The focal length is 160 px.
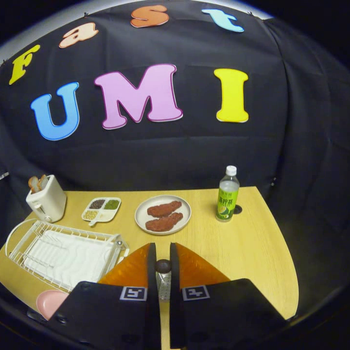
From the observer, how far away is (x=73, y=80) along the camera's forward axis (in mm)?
501

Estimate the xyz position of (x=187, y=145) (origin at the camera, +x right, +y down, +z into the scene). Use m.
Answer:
(0.057, -0.152, 0.704)

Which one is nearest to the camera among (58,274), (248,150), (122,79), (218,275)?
(218,275)

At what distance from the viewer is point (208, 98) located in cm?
60.0

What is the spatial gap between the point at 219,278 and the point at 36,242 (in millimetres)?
711

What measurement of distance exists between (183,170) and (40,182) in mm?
685

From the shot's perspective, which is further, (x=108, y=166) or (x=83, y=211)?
(x=108, y=166)

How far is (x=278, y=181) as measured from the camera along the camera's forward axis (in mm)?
818

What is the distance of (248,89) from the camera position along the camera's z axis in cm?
57.3

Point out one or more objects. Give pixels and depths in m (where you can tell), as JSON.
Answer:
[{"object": "white wire dish rack", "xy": [63, 253]}, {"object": "drink bottle", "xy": [227, 195], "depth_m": 0.442}, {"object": "spoon", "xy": [163, 279]}, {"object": "small wooden worktop", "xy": [238, 243], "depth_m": 0.408}, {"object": "white toaster", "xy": [47, 199], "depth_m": 0.487}]

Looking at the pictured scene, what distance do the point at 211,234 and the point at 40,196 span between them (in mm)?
662

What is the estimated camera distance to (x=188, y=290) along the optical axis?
0.062m

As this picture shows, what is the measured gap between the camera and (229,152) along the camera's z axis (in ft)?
2.398

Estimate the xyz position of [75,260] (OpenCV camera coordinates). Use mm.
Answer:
(-312, 308, 359)

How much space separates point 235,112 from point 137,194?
62.3 centimetres

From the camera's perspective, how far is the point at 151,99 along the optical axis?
1.949 ft

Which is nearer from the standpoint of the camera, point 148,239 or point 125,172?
point 148,239

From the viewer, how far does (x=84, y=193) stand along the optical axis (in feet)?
2.432
